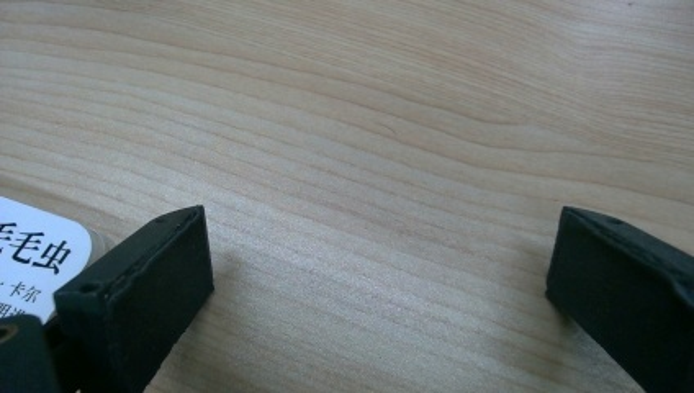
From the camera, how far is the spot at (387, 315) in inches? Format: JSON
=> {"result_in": 3.6}
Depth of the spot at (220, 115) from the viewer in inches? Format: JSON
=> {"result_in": 4.8}
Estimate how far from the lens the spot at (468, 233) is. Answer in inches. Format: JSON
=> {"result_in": 4.0}
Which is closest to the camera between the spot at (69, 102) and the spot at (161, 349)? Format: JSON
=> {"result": "spot at (161, 349)"}
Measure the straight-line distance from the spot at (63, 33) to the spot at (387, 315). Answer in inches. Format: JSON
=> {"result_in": 6.5}
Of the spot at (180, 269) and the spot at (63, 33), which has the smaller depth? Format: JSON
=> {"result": "spot at (180, 269)"}
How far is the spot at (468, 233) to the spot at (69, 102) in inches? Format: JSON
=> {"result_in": 5.6}
